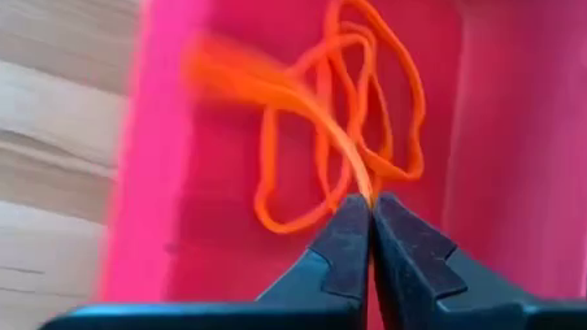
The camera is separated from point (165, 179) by 15.3 cm.
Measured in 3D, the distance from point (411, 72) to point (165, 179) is 10.2 cm.
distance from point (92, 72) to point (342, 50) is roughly 8.9 cm
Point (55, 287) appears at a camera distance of 15.1 cm.
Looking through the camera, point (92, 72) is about 14.9 cm away.
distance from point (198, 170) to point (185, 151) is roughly 0.8 cm
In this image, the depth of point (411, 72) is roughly 16.5 cm.
